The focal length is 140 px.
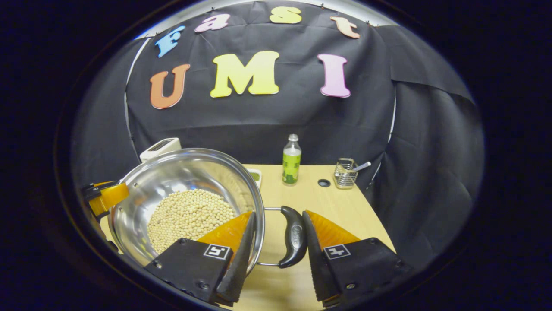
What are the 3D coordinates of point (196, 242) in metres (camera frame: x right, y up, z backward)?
(-0.054, -0.063, -0.065)

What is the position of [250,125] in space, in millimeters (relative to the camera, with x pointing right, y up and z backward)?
(-144, 205, -705)

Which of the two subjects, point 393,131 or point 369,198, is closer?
point 393,131

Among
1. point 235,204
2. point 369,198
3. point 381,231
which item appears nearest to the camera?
point 235,204

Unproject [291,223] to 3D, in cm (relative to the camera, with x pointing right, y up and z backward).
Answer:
(1.3, -6.9, -11.8)

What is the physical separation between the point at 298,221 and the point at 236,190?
11.7 cm

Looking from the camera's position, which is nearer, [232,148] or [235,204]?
[235,204]

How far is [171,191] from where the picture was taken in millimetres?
205

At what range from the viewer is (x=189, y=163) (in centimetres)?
22.3

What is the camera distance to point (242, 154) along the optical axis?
0.781 meters

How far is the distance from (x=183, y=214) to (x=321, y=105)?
2.457 feet

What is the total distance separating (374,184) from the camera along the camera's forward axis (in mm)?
872

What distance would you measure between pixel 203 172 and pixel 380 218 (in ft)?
3.691

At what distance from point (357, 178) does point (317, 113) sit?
604 millimetres

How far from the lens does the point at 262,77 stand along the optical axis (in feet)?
1.973

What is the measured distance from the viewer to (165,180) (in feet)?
0.669

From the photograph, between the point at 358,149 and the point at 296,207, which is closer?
the point at 296,207

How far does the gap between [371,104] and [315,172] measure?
0.588 meters

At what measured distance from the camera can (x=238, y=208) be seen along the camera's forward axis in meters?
0.197

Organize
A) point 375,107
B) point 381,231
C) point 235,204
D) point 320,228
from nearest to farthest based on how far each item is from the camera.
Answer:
point 320,228 < point 235,204 < point 381,231 < point 375,107

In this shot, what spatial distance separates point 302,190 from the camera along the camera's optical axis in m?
0.511

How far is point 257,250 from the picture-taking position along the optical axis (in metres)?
0.096

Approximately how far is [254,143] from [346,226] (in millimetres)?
628
